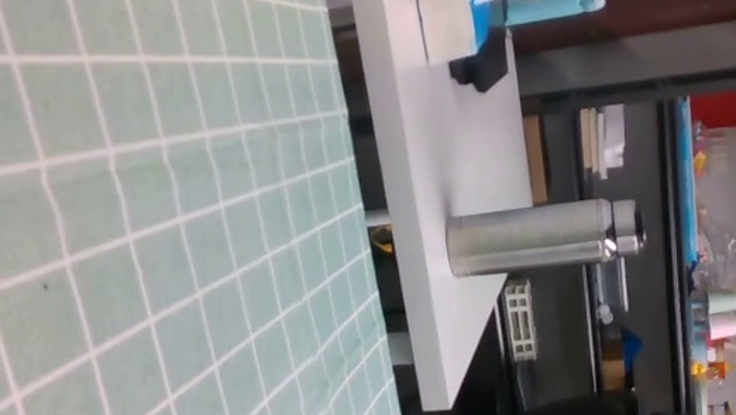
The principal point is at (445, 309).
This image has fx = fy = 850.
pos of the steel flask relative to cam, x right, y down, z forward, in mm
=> [121, -90, 1039]
